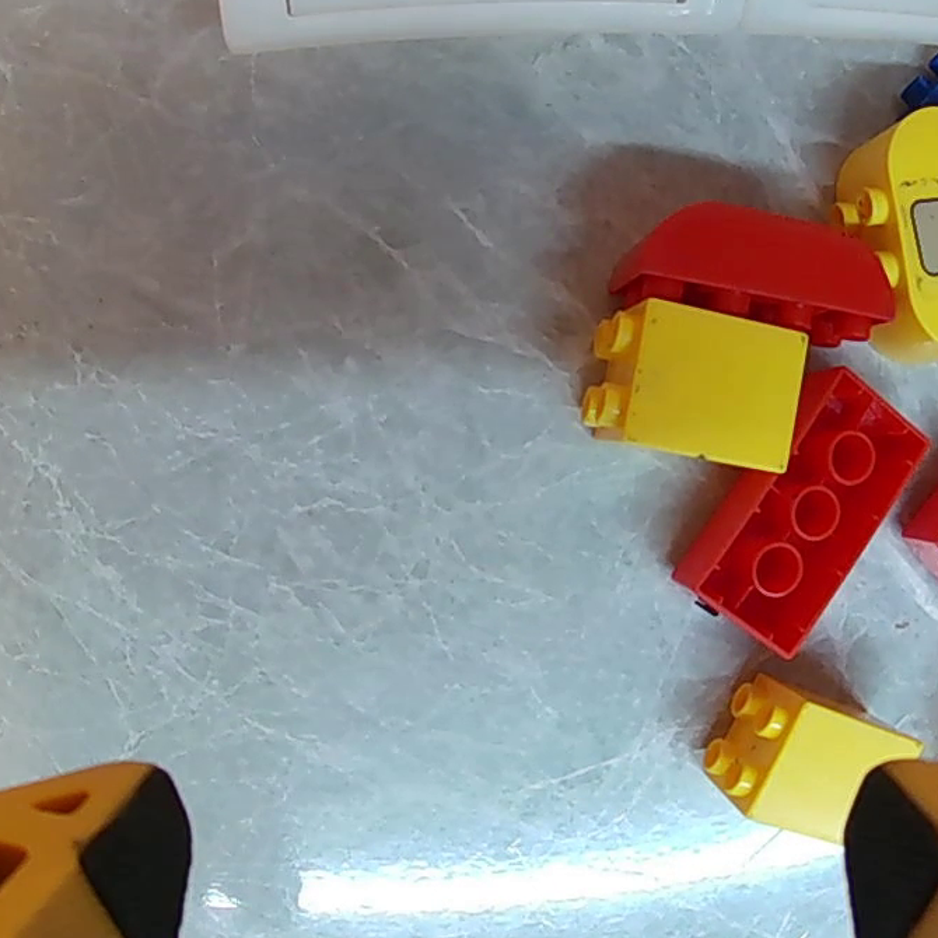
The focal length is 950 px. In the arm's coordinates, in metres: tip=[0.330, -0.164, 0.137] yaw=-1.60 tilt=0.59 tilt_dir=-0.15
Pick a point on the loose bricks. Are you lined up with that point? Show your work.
Loose bricks: at (807, 497)
Where the gripper would land: (399, 593)
Offset right in the image ≈ 0.094 m
Offset up in the image ≈ 0.022 m
Image right, in the arm's axes = (cos(yaw), sin(yaw)) = (cos(-1.60), sin(-1.60)) = (-0.029, -1.000)
Image up, in the arm's axes = (-sin(yaw), cos(yaw)) = (1.000, -0.029)
Move = offset right * image right + offset up * image up = 0.094 * (-0.029, -1.000) + 0.022 * (1.000, -0.029) = (0.019, -0.095) m
New position = tip + move = (0.330, -0.164) + (0.019, -0.095) = (0.349, -0.259) m
Distance to move = sqrt(0.019^2 + (-0.095)^2) = 0.097 m
Lined up (within 0.02 m)? 0.097 >= 0.02, so no
